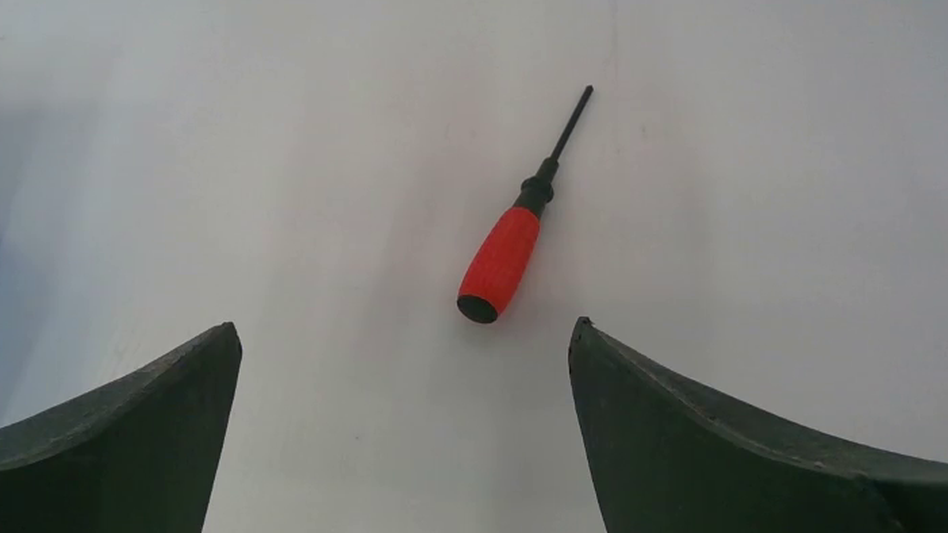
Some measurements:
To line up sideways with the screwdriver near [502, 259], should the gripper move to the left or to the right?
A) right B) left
A)
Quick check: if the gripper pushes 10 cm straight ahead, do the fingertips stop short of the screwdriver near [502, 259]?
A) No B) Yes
A)
